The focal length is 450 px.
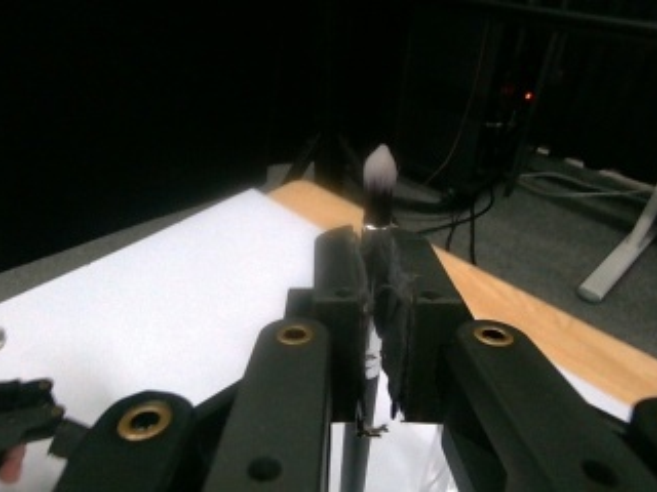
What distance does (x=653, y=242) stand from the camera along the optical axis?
1.620m

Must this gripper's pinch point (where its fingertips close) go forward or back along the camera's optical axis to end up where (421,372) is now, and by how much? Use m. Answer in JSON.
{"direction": "back", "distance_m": 0.035}

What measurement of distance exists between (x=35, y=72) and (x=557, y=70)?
141.2 centimetres

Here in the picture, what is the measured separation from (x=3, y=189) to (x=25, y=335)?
2.469ft

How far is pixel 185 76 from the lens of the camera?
121.8cm

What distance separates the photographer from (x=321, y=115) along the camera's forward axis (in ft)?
5.173

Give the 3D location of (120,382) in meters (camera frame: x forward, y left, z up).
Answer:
(0.397, 0.187, -0.123)

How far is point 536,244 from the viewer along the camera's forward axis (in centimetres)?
161.0

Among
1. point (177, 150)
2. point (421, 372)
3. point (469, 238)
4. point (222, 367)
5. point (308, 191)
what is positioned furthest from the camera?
point (469, 238)

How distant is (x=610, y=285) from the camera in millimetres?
1379

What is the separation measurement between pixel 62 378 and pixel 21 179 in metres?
0.831

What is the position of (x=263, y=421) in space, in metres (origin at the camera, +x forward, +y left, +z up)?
(0.052, 0.008, -0.020)

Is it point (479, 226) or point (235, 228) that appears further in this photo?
point (479, 226)

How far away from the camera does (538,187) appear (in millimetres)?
1918

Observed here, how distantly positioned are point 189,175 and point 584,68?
1.684 metres

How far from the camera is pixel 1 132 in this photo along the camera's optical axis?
3.145 ft

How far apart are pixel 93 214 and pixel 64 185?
0.109 metres

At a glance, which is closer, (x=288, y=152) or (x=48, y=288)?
(x=48, y=288)

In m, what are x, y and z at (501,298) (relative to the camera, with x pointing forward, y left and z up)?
(0.524, -0.203, -0.061)

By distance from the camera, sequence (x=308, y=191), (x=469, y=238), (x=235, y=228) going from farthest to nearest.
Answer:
(x=469, y=238), (x=308, y=191), (x=235, y=228)

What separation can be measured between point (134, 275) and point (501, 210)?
5.175 ft

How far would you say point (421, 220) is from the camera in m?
1.736

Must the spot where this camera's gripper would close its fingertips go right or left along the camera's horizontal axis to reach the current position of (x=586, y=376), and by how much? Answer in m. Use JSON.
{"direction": "right", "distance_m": 0.245}

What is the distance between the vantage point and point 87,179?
1.132m

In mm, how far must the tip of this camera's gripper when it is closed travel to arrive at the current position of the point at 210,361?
344

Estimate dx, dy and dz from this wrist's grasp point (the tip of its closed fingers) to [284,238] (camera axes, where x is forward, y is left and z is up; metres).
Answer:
(0.458, 0.064, 0.016)

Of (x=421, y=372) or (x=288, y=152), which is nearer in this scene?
(x=421, y=372)
